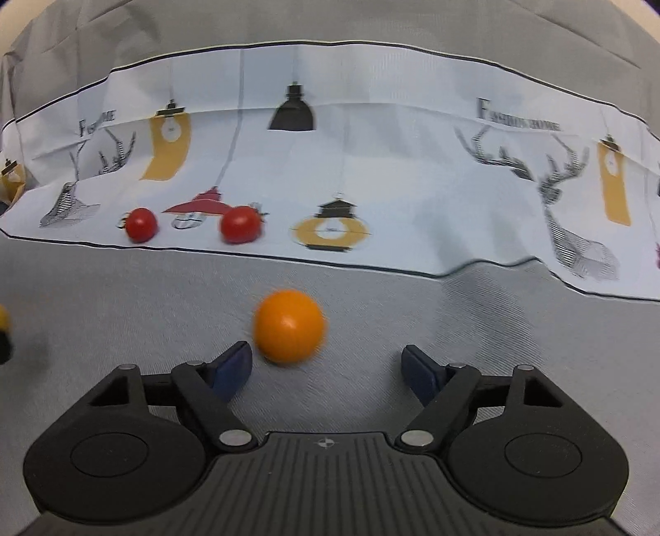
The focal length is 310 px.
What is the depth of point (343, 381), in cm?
14.8
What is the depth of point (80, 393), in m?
0.128
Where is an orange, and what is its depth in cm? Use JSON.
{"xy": [288, 325], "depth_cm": 14.0}
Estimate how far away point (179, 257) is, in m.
0.225
